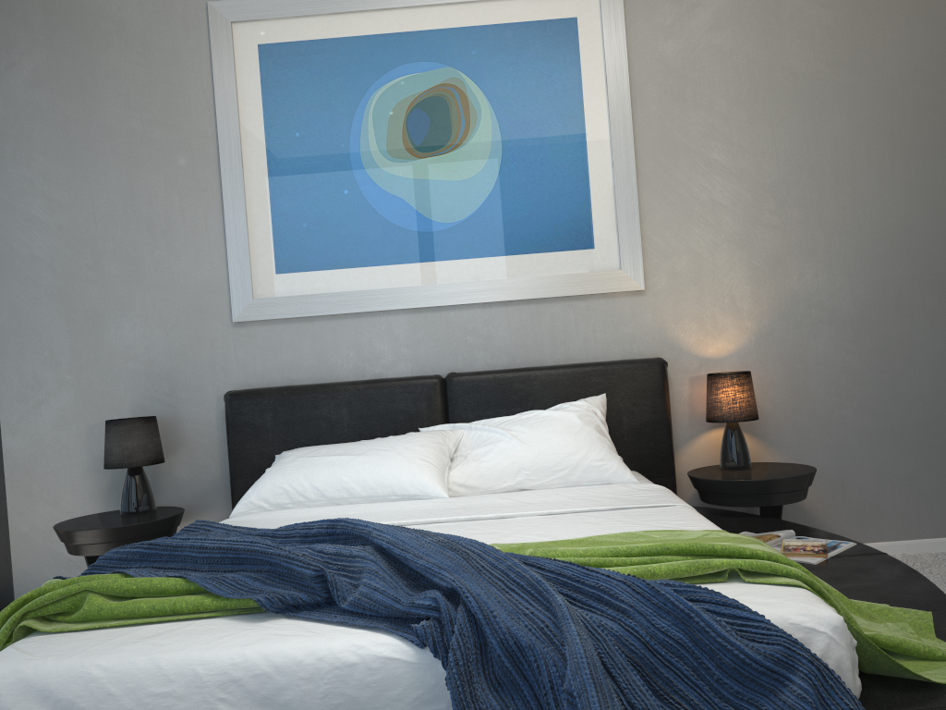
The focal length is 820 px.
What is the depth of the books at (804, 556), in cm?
267.2
